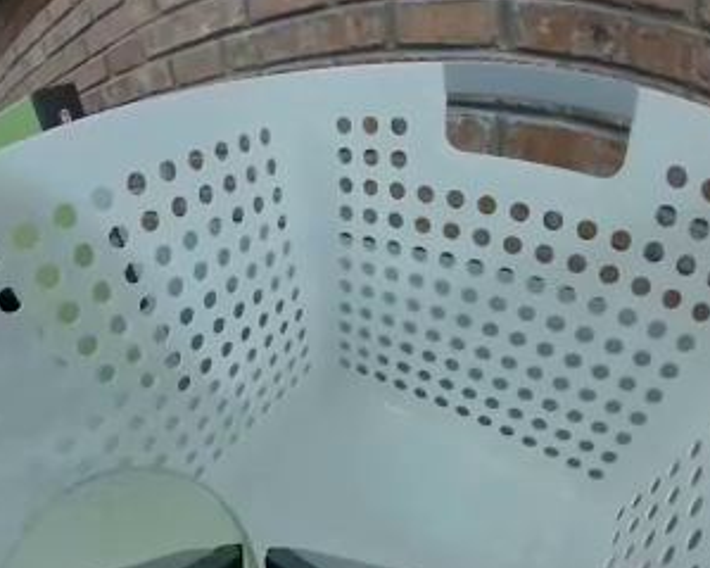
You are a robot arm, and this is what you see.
Q: Which of the point at (203, 184) and the point at (364, 319) is the camera farther from?
A: The point at (364, 319).
Q: What depth would a depth sensor at the camera report for the point at (404, 521), in metres? A rough figure will do.
A: 0.19 m.
Q: How far do you reckon the point at (345, 129) is from the point at (404, 521), in metres? A rough figure will do.
A: 0.22 m.
